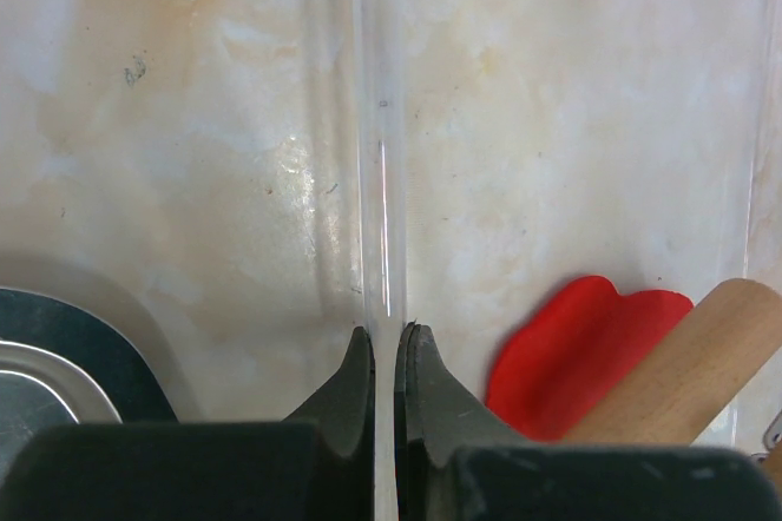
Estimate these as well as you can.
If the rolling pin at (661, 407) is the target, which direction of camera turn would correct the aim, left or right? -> right
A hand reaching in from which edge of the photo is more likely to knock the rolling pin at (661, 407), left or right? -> right
